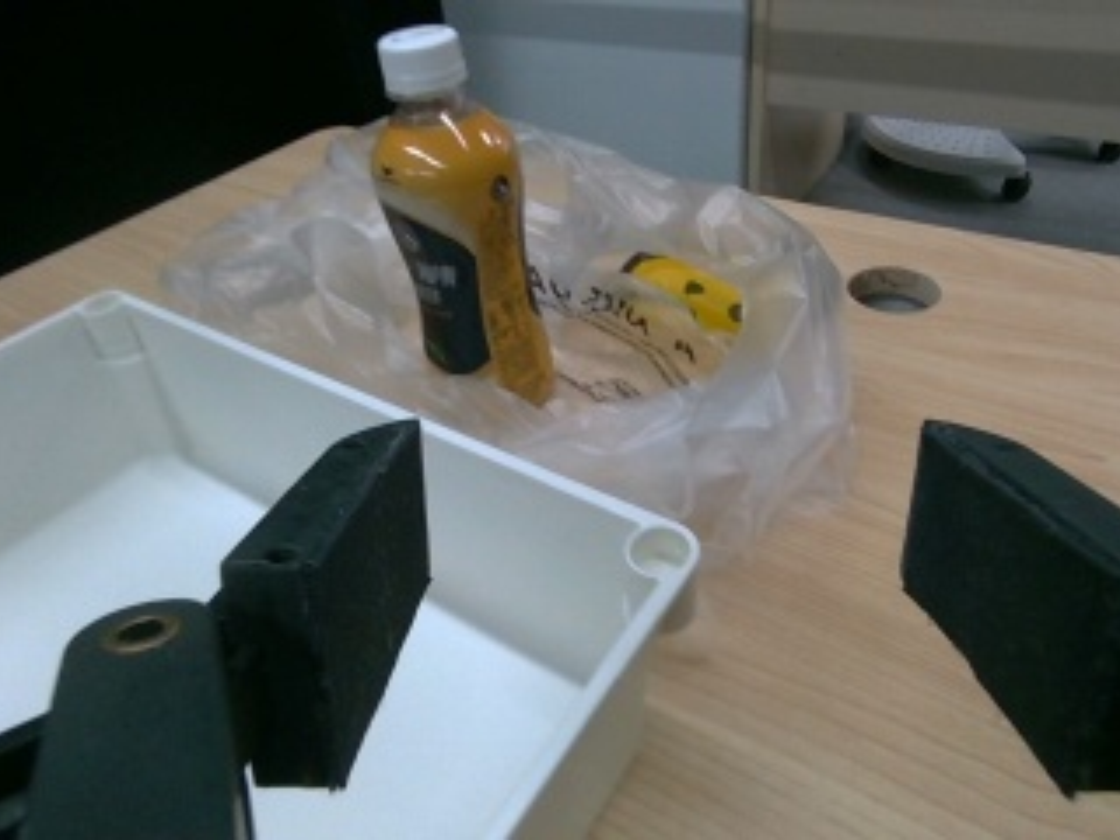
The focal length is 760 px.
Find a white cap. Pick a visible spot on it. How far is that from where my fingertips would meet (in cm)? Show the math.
Where the fingertips would meet: pixel (660, 463), depth ≈ 11.2 cm
White cap: pixel (425, 57), depth ≈ 26.8 cm
Ahead = object depth - fingertip depth = 26.8 - 11.2 = 15.6 cm
Right of the fingertips ≈ -7.1 cm
Down from the fingertips ≈ -13.5 cm
Total distance = sqrt(ahead^2 + right^2 + down^2) = sqrt(15.6^2 + (-7.1)^2 + (-13.5)^2) = 21.8 cm
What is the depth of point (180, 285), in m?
0.32
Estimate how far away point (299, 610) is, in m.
0.07
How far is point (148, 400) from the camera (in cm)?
34.1
